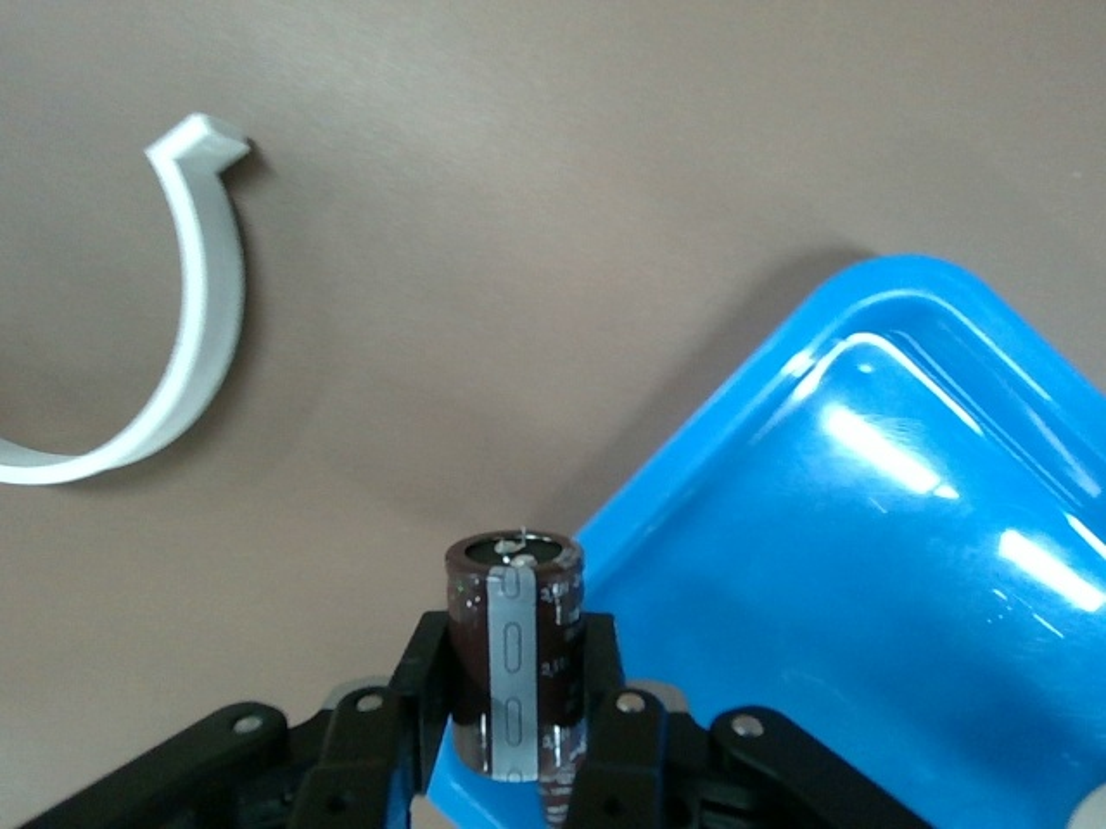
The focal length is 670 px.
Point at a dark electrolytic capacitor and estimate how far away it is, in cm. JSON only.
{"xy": [515, 579], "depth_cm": 13.2}
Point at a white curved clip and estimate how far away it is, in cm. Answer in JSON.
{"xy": [190, 156], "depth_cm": 23.6}
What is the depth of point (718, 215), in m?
0.240
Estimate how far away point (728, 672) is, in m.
0.259
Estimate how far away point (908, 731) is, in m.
0.255
